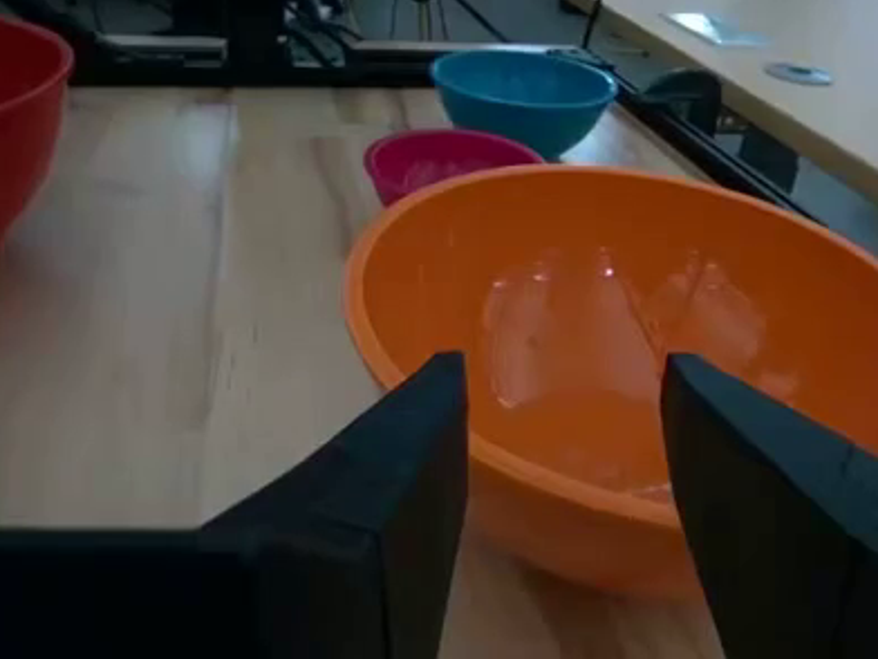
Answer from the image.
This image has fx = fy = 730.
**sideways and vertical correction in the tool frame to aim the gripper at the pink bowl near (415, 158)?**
3 inches left and 2 inches down

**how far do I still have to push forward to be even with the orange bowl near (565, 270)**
Roughly 9 inches

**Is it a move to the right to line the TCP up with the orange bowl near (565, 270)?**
Yes

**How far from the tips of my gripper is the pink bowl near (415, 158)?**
Roughly 16 inches

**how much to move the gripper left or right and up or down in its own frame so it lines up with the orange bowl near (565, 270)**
1 inch right / 3 inches down

